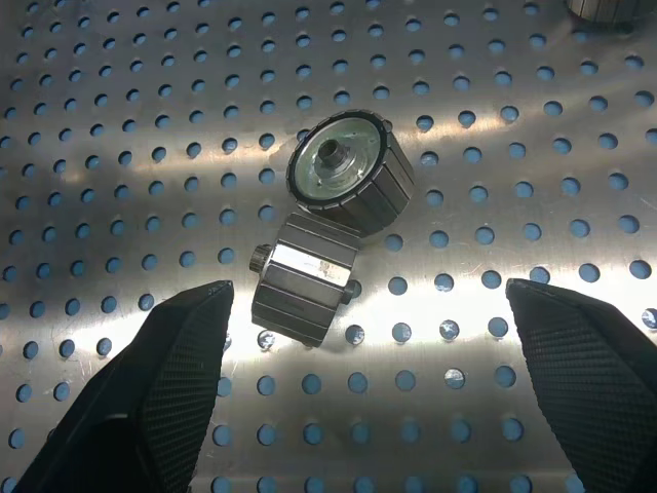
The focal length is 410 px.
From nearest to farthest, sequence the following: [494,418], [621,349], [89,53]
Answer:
1. [621,349]
2. [494,418]
3. [89,53]

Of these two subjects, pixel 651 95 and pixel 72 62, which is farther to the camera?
pixel 72 62

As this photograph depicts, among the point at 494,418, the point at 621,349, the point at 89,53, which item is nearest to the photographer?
the point at 621,349

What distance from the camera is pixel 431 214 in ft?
0.588

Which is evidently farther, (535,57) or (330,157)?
(535,57)

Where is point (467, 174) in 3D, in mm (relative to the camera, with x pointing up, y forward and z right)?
(33, 182, 65)

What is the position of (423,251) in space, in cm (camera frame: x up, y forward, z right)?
(-0.2, 17.5, 4.3)

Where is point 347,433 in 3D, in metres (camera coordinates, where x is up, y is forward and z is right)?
(-0.074, 0.158, 0.010)

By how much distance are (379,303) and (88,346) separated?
0.135 m

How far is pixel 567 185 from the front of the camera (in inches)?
6.84

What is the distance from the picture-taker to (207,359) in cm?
8.5

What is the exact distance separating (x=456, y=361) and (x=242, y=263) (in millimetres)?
101

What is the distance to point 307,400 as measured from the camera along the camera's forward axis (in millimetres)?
164

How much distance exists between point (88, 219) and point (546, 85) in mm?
236

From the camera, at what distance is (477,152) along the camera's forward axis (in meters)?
0.186

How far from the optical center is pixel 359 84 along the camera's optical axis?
0.208 metres

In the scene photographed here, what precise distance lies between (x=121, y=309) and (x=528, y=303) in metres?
0.173

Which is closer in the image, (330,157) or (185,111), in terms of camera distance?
(330,157)

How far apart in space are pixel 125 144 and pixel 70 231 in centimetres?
5.5

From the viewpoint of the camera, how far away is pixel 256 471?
6.28 inches

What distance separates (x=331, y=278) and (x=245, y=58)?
15.2 cm

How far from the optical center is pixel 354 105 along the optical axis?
20.5 centimetres

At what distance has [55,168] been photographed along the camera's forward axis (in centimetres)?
22.8
